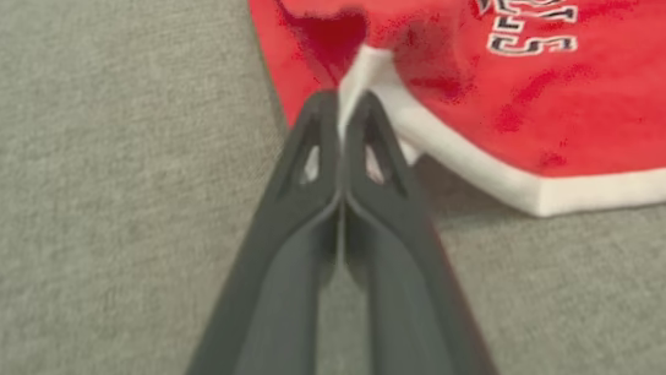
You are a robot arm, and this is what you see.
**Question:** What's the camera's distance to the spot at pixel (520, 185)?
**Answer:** 13.0 cm

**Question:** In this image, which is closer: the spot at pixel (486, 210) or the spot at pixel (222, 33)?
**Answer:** the spot at pixel (486, 210)

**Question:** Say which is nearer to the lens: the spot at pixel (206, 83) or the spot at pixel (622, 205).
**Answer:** the spot at pixel (622, 205)

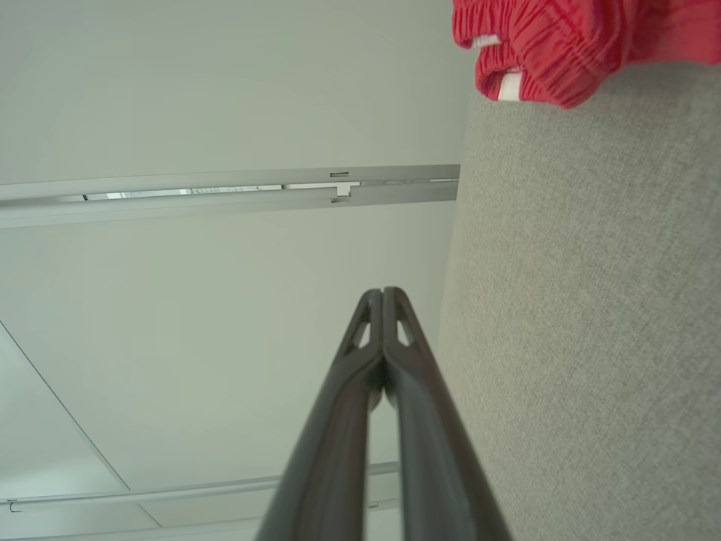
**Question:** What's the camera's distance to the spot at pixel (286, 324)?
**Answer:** 83.6 cm

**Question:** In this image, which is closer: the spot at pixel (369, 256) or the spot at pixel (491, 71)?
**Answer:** the spot at pixel (491, 71)

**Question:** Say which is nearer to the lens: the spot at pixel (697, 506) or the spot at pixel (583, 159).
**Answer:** the spot at pixel (697, 506)

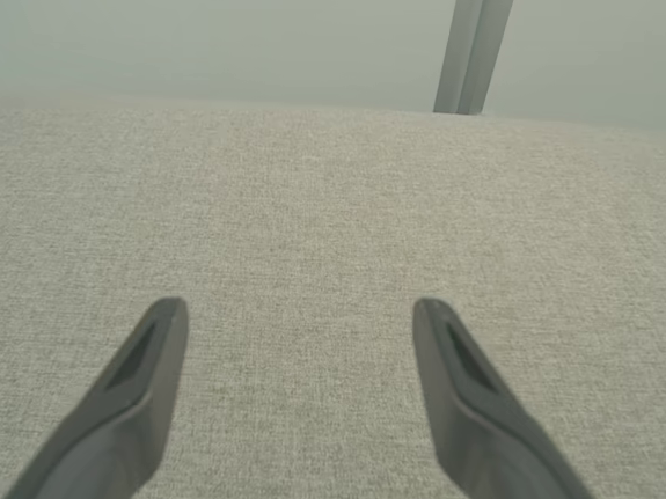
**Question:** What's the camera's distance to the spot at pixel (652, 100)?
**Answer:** 79.3 cm

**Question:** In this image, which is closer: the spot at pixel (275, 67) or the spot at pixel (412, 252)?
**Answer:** the spot at pixel (412, 252)

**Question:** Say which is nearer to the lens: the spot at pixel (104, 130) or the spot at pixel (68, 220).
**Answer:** the spot at pixel (68, 220)

